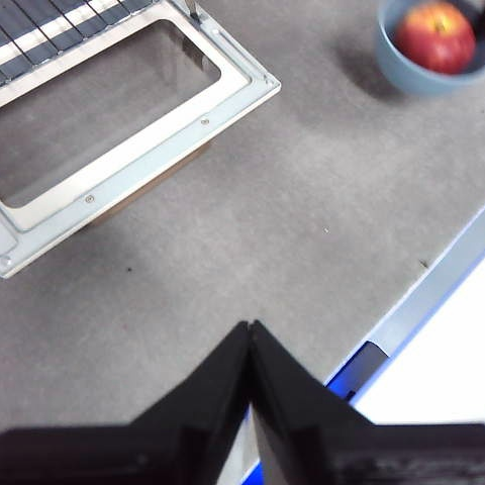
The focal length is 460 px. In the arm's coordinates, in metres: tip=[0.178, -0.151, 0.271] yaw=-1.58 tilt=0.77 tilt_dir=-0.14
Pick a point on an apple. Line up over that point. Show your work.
Apple: at (435, 35)
Where the gripper would land: (210, 411)
Gap right in the image ~ 0.207 m
Gap up in the image ~ 0.344 m
Image right, in the arm's axes = (cos(yaw), sin(yaw)) = (cos(-1.58), sin(-1.58)) = (-0.009, -1.000)
Image up, in the arm's axes = (-sin(yaw), cos(yaw)) = (1.000, -0.009)
Move = gap right * image right + gap up * image up = 0.207 * (-0.009, -1.000) + 0.344 * (1.000, -0.009) = (0.342, -0.210) m
Goal = tip + move = (0.178, -0.151) + (0.342, -0.210) = (0.520, -0.361) m
Length of the move = sqrt(0.342**2 + (-0.210)**2) = 0.401 m
Already lined up (within 0.02 m)? 0.401 >= 0.02, so no
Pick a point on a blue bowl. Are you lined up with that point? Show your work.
Blue bowl: at (404, 73)
Where the gripper would land: (210, 411)
Gap right in the image ~ 0.180 m
Gap up in the image ~ 0.314 m
Image right, in the arm's axes = (cos(yaw), sin(yaw)) = (cos(-1.58), sin(-1.58)) = (-0.009, -1.000)
Image up, in the arm's axes = (-sin(yaw), cos(yaw)) = (1.000, -0.009)
Move = gap right * image right + gap up * image up = 0.180 * (-0.009, -1.000) + 0.314 * (1.000, -0.009) = (0.312, -0.183) m
Goal = tip + move = (0.178, -0.151) + (0.312, -0.183) = (0.490, -0.334) m
Length of the move = sqrt(0.312**2 + (-0.183)**2) = 0.362 m
Lined up (within 0.02 m)? 0.362 >= 0.02, so no
